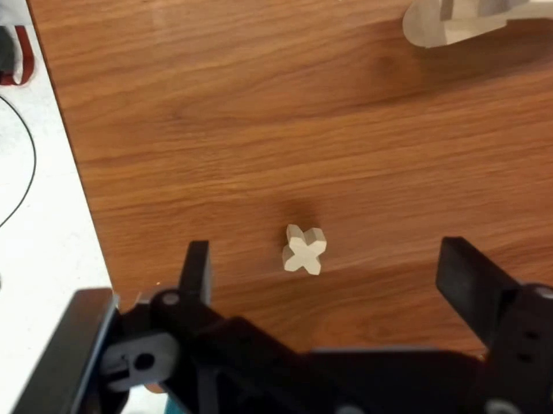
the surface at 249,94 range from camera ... 28 centimeters
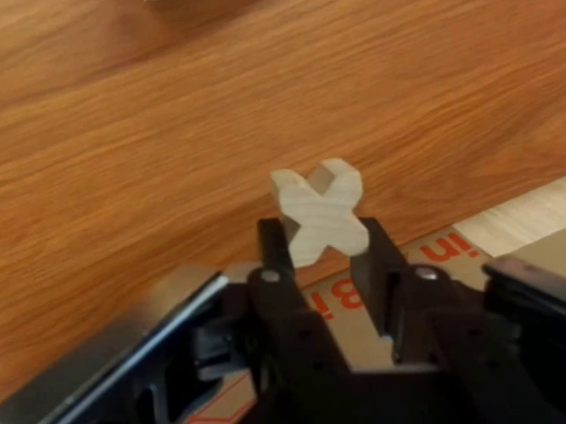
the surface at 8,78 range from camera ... 30 centimeters
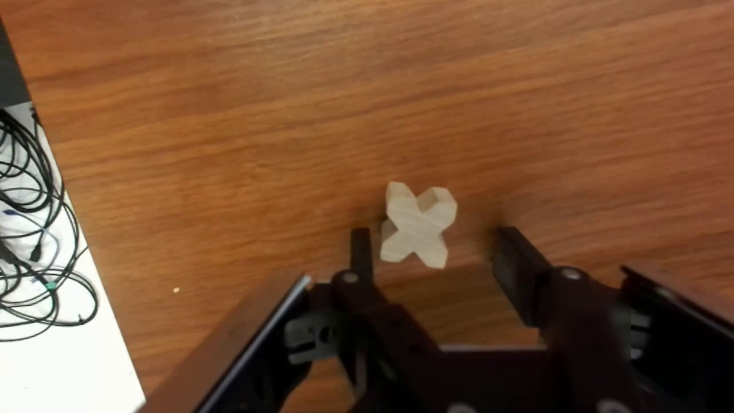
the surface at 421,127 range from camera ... 17 centimeters
